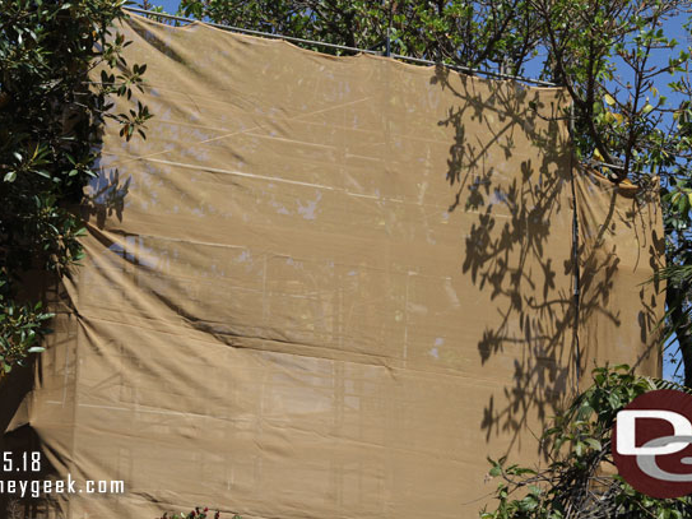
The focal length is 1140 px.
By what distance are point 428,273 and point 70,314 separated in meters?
2.81

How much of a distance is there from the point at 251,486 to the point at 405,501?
1.23 metres

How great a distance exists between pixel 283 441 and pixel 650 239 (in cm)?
409

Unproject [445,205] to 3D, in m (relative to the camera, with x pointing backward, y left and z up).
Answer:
(-9.19, -0.80, 0.43)

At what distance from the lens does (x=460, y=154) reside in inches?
369

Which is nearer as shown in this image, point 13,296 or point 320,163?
point 13,296

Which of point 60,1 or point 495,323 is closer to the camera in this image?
point 60,1

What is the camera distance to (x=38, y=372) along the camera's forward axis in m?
7.74

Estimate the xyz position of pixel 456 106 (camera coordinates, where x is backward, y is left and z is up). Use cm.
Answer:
(-948, -92, 127)

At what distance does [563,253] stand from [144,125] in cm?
374

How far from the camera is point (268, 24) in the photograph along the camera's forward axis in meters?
14.4

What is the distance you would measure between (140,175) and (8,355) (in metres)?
1.72

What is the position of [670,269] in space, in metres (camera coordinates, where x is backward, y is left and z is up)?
(-9.88, -2.82, -0.09)

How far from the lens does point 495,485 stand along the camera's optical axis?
8.95 meters

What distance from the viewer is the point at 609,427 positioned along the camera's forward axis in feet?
23.6

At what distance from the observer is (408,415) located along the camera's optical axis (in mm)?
8688

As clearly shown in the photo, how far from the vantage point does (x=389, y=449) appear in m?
8.57

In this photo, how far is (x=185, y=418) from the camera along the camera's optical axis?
8015mm

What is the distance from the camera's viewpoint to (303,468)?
326 inches

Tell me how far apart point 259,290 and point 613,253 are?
344 centimetres
